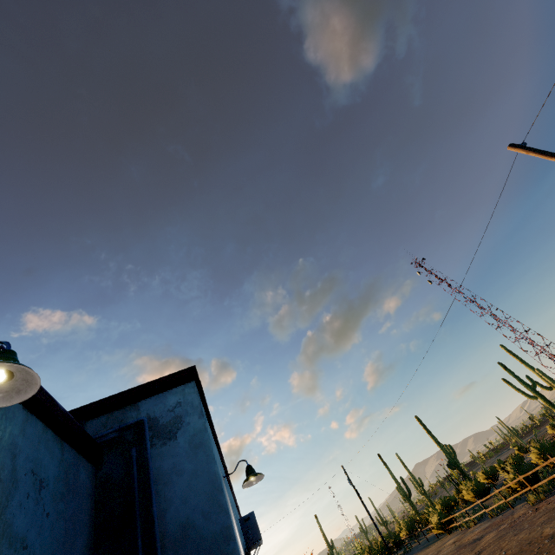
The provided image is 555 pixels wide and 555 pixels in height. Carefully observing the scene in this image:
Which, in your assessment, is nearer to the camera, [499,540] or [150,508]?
[150,508]

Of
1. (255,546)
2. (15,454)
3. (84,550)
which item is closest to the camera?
(15,454)

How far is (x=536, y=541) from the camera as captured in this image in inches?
276

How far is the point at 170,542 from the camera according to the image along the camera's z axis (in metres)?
3.45

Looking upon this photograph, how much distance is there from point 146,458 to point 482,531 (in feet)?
60.2

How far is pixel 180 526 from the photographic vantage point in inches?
140

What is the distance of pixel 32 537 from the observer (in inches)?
98.3

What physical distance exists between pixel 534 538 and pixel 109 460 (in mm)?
10667

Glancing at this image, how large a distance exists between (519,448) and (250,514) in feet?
243

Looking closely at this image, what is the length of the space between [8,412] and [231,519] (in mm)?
3275

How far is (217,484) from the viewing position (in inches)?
154

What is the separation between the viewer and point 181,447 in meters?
4.27

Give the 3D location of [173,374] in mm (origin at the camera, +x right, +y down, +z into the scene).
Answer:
(-1923, 1794, 5148)

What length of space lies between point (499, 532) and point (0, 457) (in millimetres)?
16642

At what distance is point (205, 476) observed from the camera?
3988mm

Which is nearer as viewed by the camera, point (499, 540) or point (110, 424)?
point (110, 424)

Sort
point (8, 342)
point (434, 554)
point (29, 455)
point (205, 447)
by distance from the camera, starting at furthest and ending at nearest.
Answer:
point (434, 554)
point (205, 447)
point (29, 455)
point (8, 342)

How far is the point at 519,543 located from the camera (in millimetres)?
7773

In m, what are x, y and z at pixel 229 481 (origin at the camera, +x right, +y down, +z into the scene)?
(-1.56, 6.62, 9.00)

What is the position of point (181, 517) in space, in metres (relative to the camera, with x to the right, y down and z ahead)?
(-1.26, 3.14, 3.64)

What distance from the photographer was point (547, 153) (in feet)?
27.4

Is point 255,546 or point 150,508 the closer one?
point 150,508

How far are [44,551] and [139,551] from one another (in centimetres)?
112
